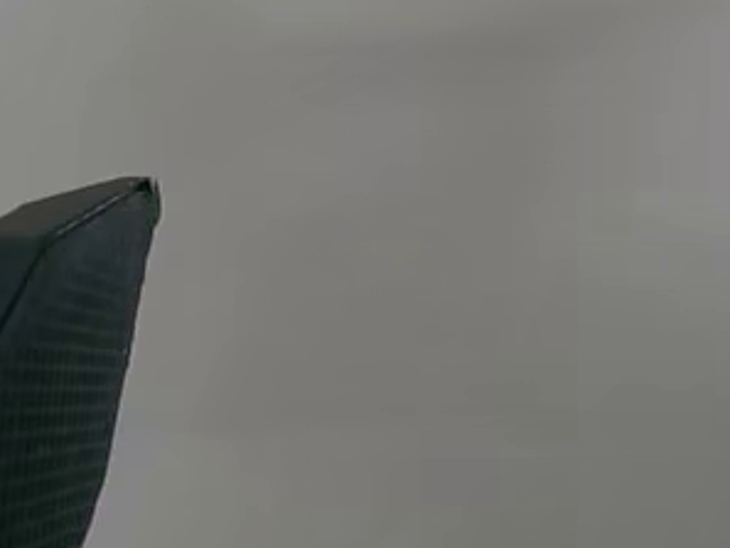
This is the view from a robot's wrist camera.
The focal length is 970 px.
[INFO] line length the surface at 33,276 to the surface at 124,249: 2.3 centimetres
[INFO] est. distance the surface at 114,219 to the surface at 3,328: 2.4 centimetres
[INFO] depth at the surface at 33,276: 7.1 centimetres
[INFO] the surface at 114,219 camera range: 9.0 centimetres
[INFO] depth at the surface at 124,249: 9.4 centimetres
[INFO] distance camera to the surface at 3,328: 6.8 centimetres
